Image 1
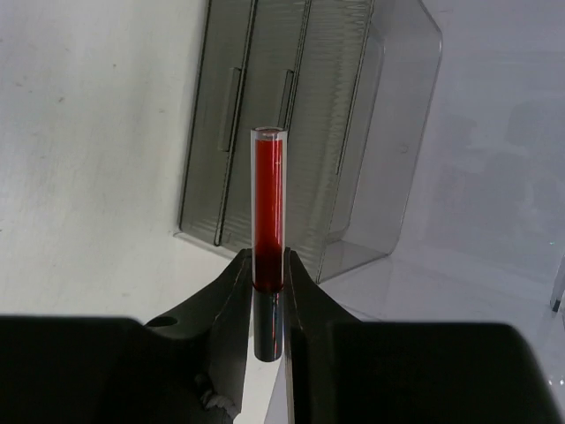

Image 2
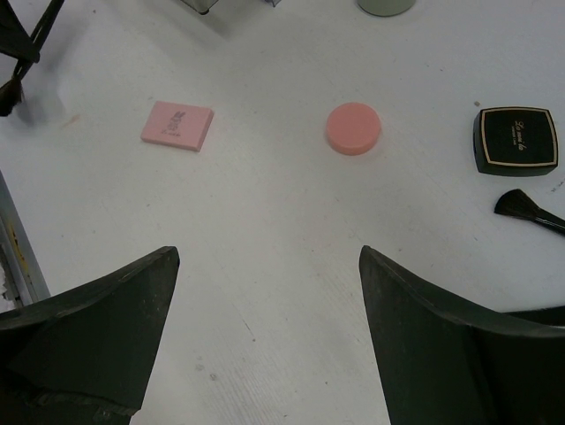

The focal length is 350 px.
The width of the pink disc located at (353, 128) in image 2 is 56 mm.
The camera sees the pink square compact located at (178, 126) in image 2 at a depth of 396 mm.
